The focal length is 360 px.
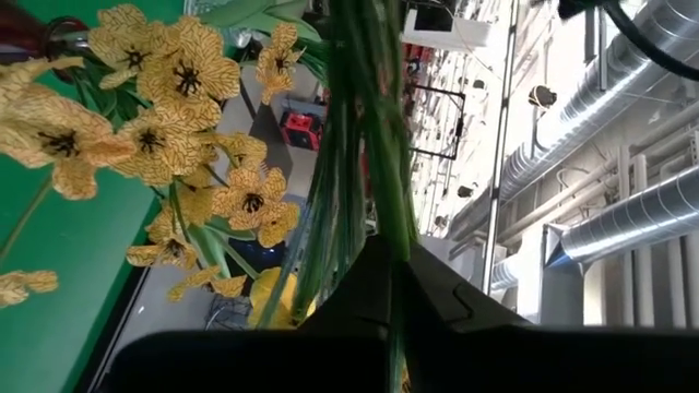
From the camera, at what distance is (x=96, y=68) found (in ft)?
0.469

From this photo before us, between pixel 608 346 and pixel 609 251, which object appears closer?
pixel 608 346

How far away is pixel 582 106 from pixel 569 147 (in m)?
0.525

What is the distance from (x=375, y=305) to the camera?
2.56 inches

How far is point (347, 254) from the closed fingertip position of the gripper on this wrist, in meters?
0.011

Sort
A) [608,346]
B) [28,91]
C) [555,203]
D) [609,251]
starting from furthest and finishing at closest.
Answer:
[555,203]
[609,251]
[28,91]
[608,346]

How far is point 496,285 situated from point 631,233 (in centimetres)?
185.3

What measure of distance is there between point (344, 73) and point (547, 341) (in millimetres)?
85

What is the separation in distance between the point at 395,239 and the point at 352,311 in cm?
3.4

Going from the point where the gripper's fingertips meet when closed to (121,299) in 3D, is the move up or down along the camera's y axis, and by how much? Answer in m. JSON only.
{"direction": "down", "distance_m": 0.130}

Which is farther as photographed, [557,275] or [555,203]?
[555,203]

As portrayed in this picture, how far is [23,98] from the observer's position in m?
0.098

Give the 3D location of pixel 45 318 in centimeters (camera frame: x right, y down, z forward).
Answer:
(-32.6, 13.4, 37.9)

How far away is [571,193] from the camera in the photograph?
3511 millimetres

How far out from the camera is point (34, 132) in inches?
4.16

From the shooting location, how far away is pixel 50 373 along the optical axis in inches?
15.79

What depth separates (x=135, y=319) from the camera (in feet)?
1.709

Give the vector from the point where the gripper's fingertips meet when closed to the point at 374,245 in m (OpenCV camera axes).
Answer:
(-0.004, -0.005, -0.013)

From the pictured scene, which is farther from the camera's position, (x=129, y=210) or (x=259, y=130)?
(x=259, y=130)

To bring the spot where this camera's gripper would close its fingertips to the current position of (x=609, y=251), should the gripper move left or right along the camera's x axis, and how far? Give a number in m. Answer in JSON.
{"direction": "right", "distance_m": 1.881}

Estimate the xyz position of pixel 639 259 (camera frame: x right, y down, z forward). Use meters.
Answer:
(2.033, 0.454, 2.449)

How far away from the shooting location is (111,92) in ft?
0.481

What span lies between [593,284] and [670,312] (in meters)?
0.699

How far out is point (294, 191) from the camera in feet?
15.538

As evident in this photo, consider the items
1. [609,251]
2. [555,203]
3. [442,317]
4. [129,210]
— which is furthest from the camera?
[555,203]

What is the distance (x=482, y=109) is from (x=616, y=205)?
8.642 feet

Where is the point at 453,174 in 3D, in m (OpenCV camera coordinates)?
(1.434, -0.273, 4.807)
